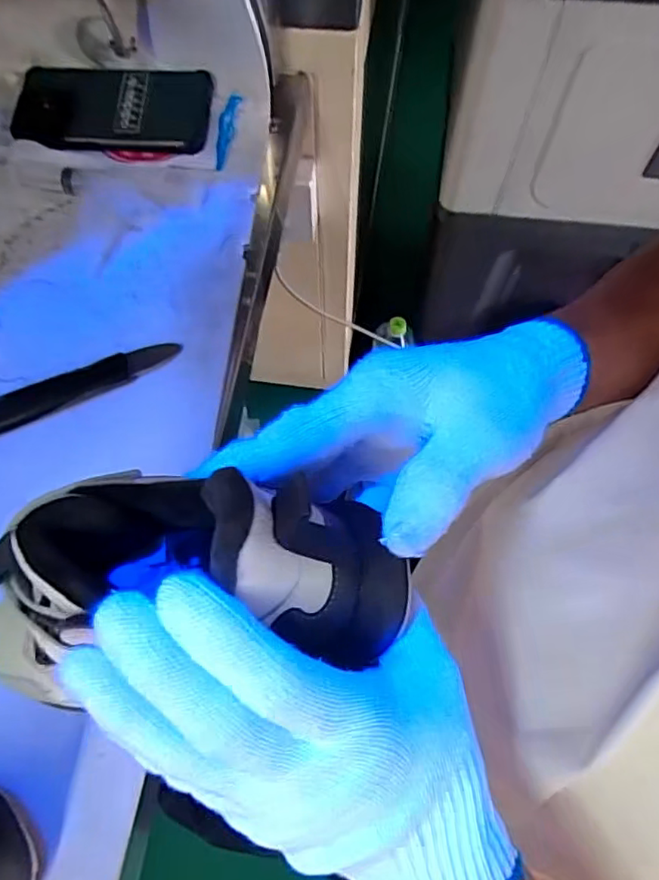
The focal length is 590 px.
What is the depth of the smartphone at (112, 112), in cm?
50.9
